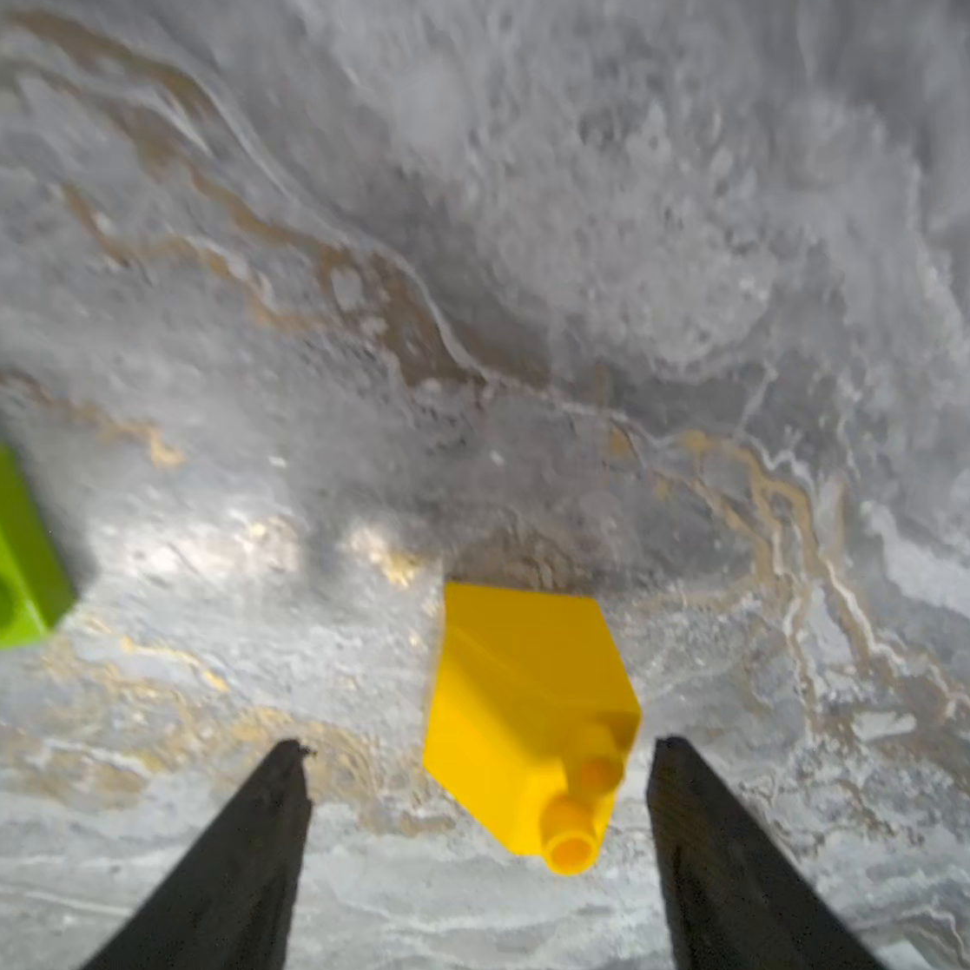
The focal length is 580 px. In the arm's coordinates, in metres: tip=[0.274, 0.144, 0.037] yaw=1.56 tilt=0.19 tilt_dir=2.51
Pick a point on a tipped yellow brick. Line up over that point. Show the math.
Tipped yellow brick: at (525, 701)
Where the gripper would land: (490, 775)
Gap right in the picture ~ 0.006 m
Gap up in the picture ~ 0.013 m
Picture right, in the arm's axes = (cos(yaw), sin(yaw)) = (cos(1.56), sin(1.56)) = (0.011, 1.000)
Picture up, in the arm's axes = (-sin(yaw), cos(yaw)) = (-1.000, 0.011)
Move = gap right * picture right + gap up * picture up = 0.006 * (0.011, 1.000) + 0.013 * (-1.000, 0.011) = (-0.013, 0.006) m
Target = tip + move = (0.274, 0.144) + (-0.013, 0.006) = (0.261, 0.150) m
Length of the move = sqrt((-0.013)**2 + 0.006**2) = 0.014 m
Lined up before moving (within 0.02 m)? 0.014 < 0.02, so yes
